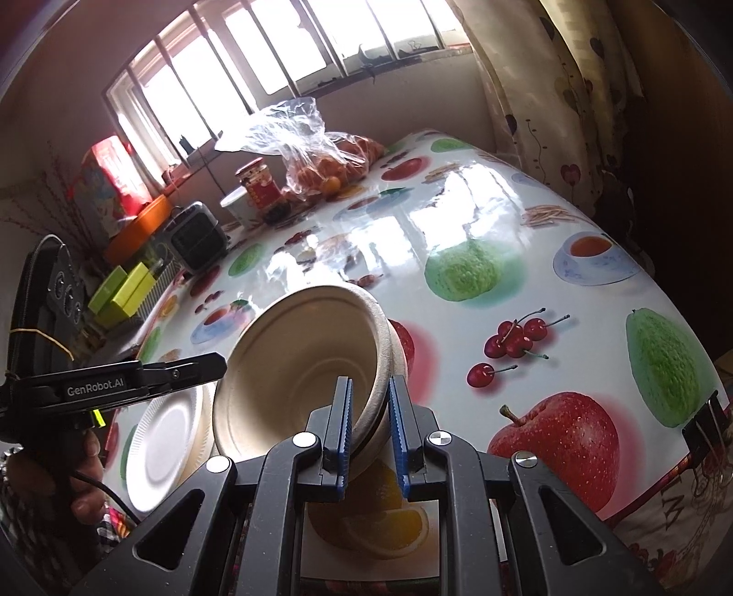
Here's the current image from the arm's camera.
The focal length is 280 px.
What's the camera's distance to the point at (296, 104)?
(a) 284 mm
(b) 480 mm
(b)

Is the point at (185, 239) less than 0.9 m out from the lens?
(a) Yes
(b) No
(a)

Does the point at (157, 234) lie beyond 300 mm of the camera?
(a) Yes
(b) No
(a)

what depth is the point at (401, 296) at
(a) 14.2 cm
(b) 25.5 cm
(b)

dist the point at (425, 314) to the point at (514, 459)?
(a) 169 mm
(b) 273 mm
(a)

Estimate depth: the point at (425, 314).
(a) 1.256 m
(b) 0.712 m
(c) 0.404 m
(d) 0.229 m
(d)

